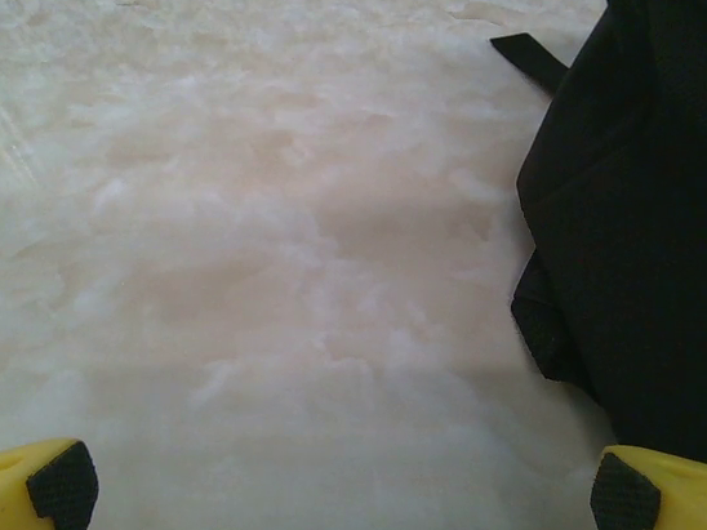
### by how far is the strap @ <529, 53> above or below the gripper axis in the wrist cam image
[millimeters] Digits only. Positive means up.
64

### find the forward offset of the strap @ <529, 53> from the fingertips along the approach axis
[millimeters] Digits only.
243

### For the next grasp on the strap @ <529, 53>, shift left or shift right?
right

